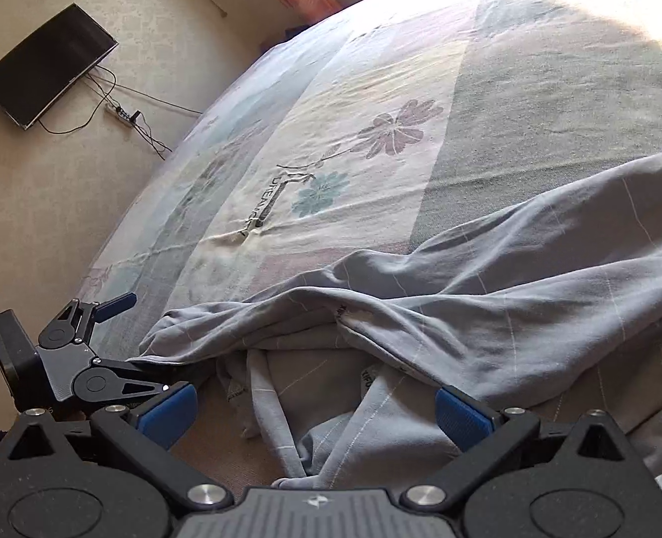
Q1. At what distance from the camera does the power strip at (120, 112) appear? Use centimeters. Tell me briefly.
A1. Somewhere near 166.0 cm.

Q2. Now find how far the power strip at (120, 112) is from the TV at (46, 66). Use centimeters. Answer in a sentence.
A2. My estimate is 53.7 cm.

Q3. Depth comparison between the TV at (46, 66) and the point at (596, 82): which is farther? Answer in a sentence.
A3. I think the TV at (46, 66).

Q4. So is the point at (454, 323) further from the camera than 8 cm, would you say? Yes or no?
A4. Yes

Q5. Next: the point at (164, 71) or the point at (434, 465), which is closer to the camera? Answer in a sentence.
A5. The point at (434, 465) is closer.

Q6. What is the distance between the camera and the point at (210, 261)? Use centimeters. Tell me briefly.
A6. About 45.2 cm from the camera.

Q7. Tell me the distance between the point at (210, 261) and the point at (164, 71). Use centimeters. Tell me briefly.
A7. roughly 204.4 cm

